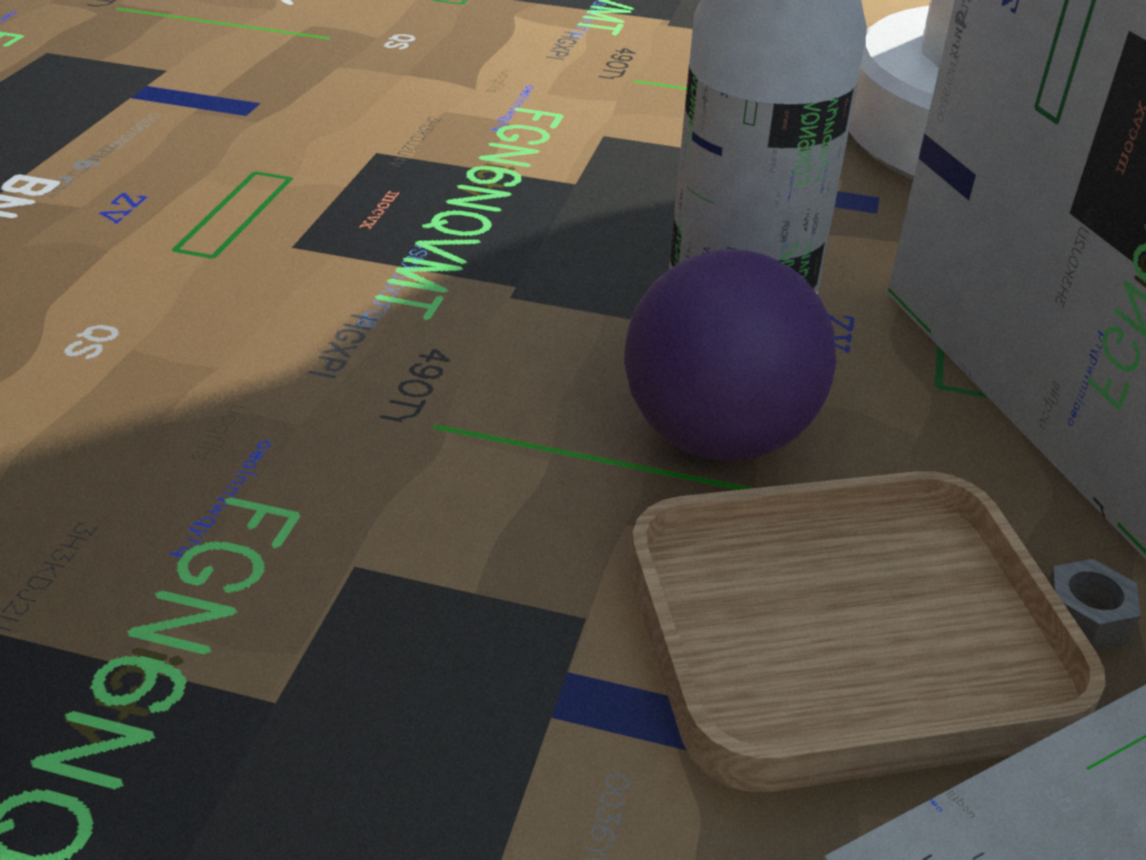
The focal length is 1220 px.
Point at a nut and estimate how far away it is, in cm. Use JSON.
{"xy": [1102, 595], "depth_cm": 29.8}
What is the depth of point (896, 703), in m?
0.27
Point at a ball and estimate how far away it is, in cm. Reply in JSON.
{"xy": [730, 354], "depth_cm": 30.1}
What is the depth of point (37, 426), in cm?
34.1
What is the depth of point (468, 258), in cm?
41.8
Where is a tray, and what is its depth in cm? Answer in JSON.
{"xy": [854, 630], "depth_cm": 28.8}
